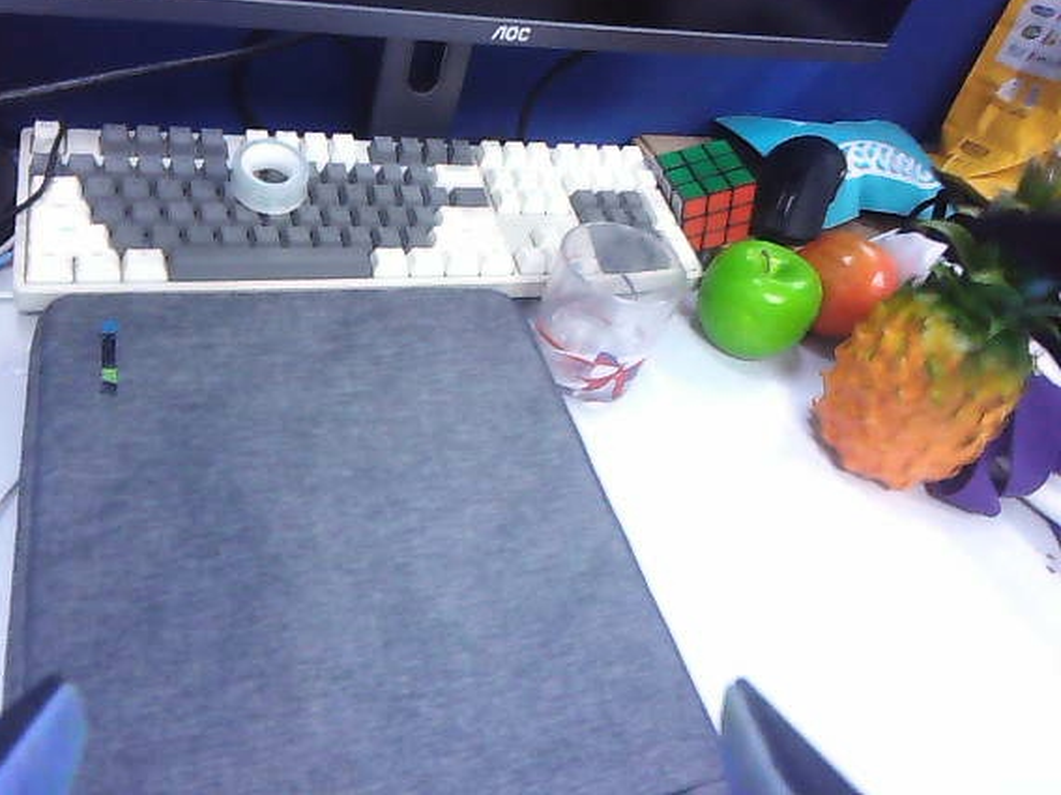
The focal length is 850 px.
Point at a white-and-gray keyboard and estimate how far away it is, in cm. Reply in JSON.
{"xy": [135, 214], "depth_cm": 49.2}
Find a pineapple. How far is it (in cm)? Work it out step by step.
Location: (925, 382)
Edges: (861, 474), (1012, 253)
Span in pixels = √((1012 − 861)² + (474 − 253)²) = 268 px
Physical span ≈ 15.8 cm
Distance = focal length × physical span / span in pixels = 850 × 15.8 / 268 = 50.1 cm
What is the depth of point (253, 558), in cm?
37.2
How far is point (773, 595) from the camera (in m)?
0.460
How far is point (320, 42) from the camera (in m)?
0.593
